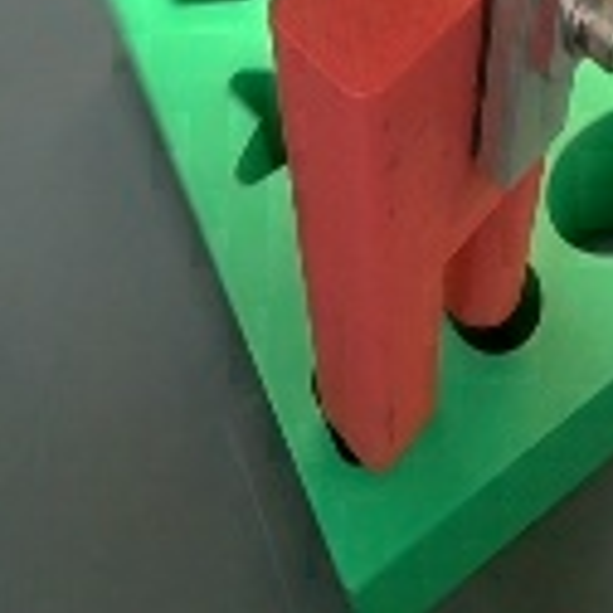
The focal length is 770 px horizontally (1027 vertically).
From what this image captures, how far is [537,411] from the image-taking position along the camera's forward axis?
195mm

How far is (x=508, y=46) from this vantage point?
4.42 inches

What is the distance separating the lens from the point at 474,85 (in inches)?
4.81

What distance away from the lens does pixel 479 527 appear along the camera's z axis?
0.207 meters

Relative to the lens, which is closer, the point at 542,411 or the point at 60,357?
the point at 542,411

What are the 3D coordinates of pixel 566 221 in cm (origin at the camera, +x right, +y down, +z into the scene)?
(8.8, -2.2, 24.9)

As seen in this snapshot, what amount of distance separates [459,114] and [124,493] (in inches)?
7.00

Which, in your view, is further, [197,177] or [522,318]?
[197,177]

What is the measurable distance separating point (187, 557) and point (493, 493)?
0.103 m

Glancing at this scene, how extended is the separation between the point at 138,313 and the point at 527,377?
0.497 ft

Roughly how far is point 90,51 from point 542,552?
255 millimetres

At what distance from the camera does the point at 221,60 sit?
26.7 centimetres

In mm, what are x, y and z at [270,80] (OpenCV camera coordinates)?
(-12, -59, 264)

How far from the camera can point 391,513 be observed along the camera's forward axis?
0.193 meters

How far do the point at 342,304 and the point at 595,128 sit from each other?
12.8 centimetres

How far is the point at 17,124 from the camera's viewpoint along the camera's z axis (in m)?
0.343

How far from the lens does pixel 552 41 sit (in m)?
0.107

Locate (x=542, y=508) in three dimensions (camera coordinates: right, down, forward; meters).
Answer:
(0.072, 0.046, 0.228)

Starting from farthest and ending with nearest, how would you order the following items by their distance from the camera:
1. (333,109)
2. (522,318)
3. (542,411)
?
(522,318) > (542,411) > (333,109)

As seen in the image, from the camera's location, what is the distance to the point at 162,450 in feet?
0.879

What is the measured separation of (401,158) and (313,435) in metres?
0.097

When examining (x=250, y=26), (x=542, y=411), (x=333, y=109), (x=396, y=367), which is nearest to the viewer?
(x=333, y=109)

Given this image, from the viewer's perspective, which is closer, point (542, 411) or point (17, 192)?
point (542, 411)
